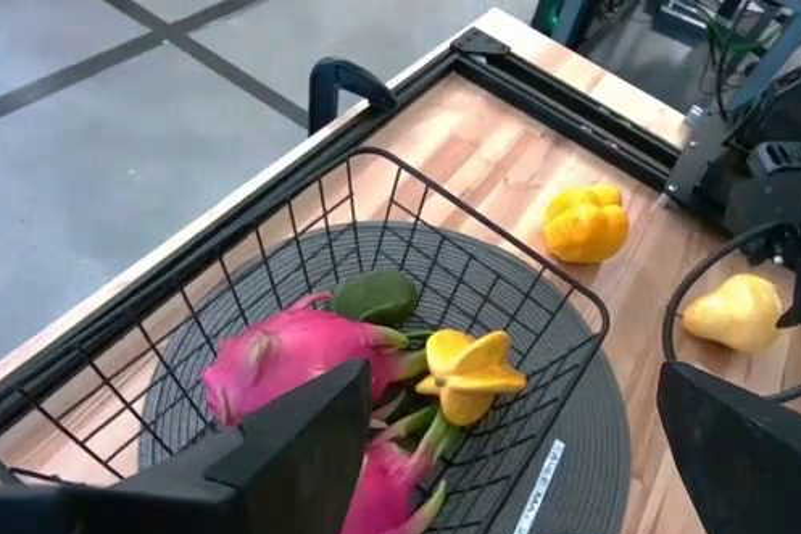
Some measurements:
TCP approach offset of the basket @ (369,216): 0.408 metres
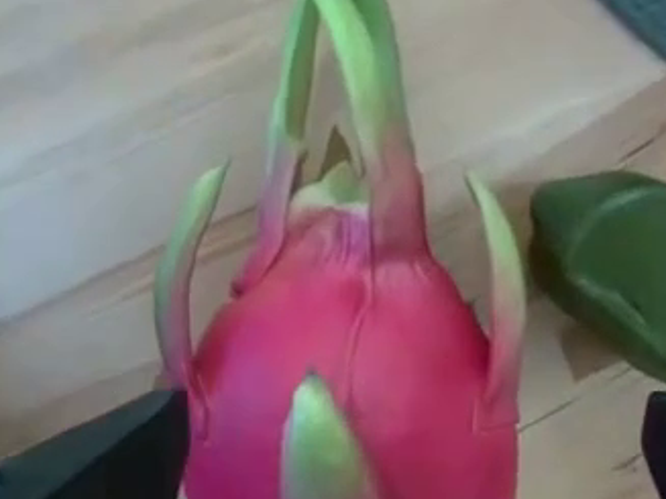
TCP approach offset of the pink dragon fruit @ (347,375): 0.028 metres
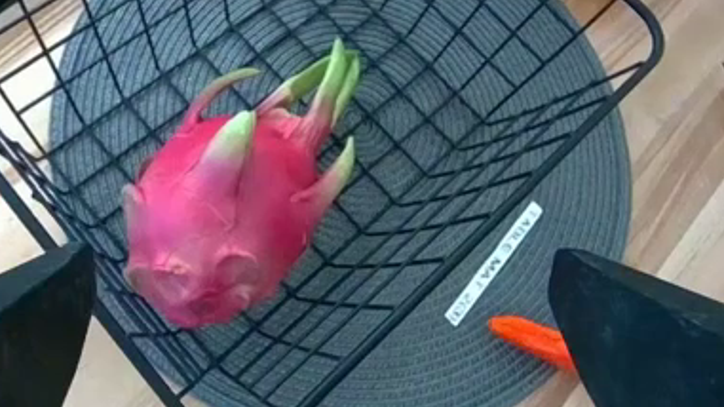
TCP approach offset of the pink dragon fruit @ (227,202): 0.155 metres
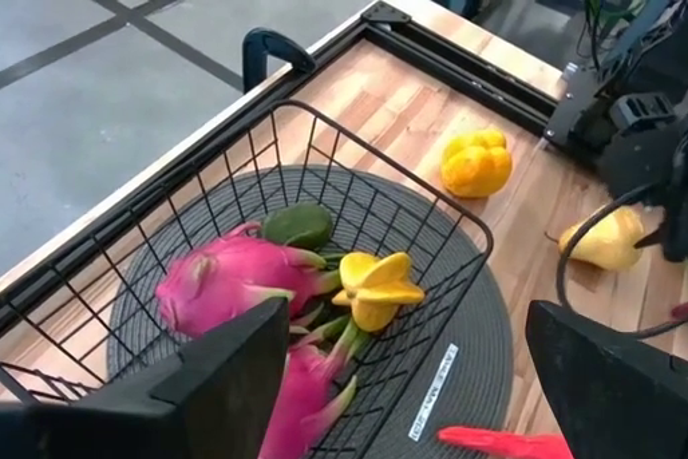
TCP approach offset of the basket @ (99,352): 0.209 metres
